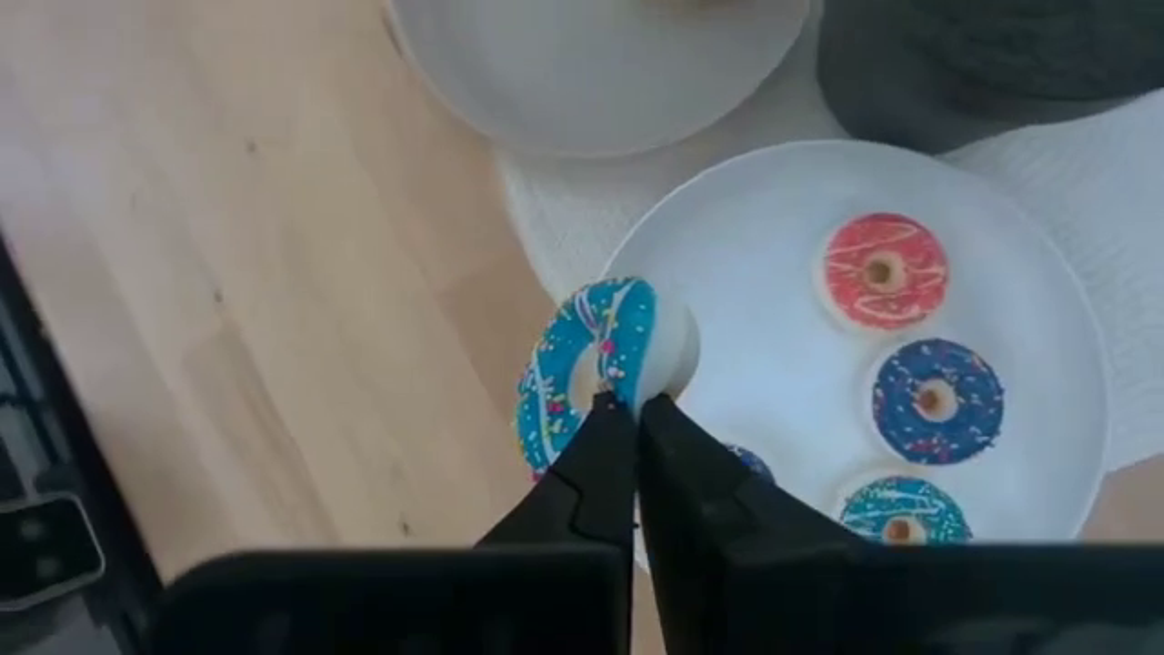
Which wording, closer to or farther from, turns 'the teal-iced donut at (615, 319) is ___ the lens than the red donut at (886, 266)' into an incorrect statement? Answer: farther from
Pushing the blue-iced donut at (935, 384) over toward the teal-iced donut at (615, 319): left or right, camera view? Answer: left
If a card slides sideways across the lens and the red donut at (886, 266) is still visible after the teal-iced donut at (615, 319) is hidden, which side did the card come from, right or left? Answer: left
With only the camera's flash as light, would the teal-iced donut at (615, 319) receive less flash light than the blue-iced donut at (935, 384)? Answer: no
